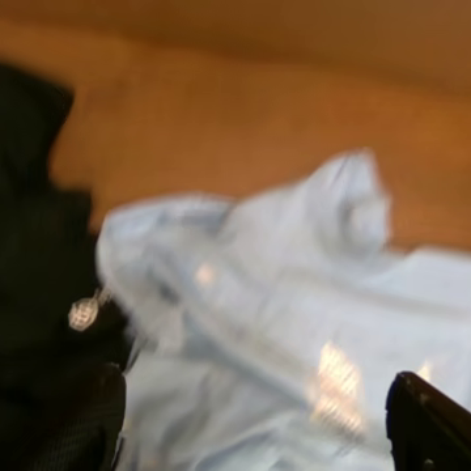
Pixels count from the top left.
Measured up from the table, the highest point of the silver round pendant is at 4.1 cm.
